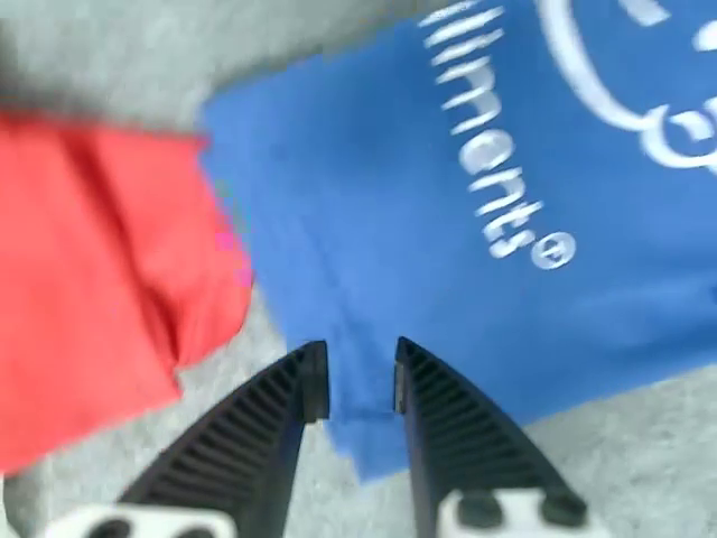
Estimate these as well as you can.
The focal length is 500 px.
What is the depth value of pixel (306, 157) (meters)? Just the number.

0.178

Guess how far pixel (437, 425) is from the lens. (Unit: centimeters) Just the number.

9.8

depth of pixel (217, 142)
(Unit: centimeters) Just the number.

17.6

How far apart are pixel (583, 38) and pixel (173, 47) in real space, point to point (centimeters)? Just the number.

13.4

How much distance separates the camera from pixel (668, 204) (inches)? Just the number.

7.1

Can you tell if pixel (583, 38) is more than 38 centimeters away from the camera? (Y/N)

N

